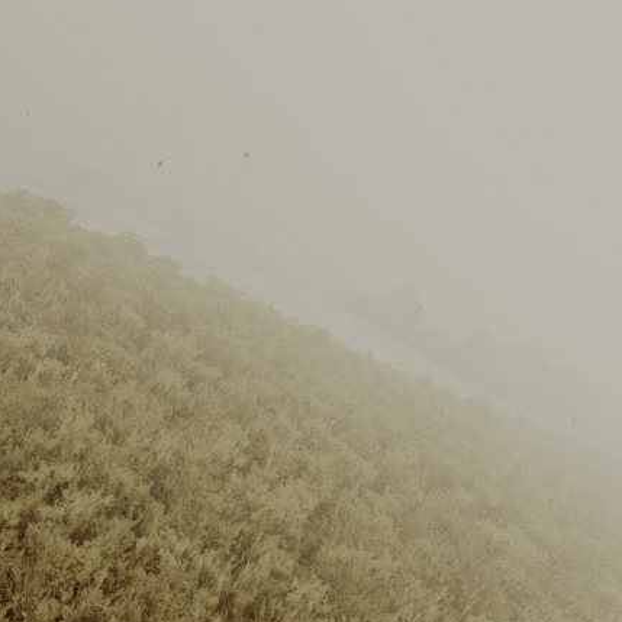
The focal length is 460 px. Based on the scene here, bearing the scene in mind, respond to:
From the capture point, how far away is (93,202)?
2013 cm

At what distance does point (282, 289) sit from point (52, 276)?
14.6m

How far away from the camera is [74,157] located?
30.7 m

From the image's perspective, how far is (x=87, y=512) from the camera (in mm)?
4214

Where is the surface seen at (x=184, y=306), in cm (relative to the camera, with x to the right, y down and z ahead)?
(-264, -9, 1008)

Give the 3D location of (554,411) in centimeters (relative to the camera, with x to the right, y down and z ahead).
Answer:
(1563, 641, 2851)

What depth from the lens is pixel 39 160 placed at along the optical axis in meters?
23.1

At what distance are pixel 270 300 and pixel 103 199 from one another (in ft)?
30.2

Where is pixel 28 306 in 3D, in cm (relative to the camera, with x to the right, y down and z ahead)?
(-429, -6, 745)

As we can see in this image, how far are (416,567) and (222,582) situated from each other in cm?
284

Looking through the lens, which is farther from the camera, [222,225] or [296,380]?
[222,225]

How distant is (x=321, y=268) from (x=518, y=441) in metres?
31.6

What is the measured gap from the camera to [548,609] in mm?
6300

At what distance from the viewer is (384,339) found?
24.1 meters

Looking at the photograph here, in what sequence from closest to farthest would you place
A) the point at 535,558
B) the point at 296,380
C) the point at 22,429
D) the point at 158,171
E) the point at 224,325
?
1. the point at 22,429
2. the point at 535,558
3. the point at 296,380
4. the point at 224,325
5. the point at 158,171

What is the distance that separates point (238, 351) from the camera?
30.3ft

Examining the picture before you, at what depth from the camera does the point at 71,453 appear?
4.80 metres

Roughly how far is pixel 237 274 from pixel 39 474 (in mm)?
17067

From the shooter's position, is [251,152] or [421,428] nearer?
[421,428]

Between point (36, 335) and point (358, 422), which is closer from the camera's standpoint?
point (36, 335)

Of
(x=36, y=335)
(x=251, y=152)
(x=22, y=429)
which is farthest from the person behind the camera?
(x=251, y=152)
